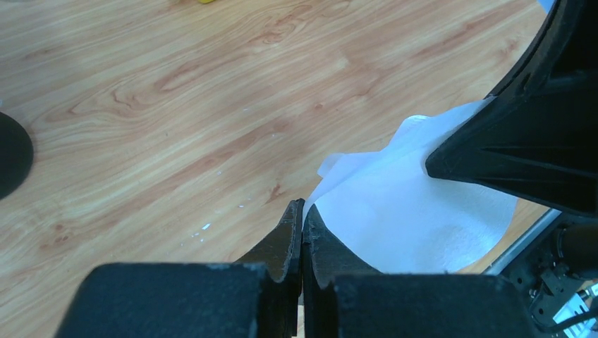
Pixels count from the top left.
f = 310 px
| the spot at pixel [569, 249] observed depth | 35 centimeters |
| the spot at pixel [571, 120] camera depth | 11 centimeters |
| measured depth of the spot at pixel [363, 60] | 37 centimeters |
| shallower of the spot at pixel [172, 79] and the spot at pixel [412, 29] | the spot at pixel [172, 79] |
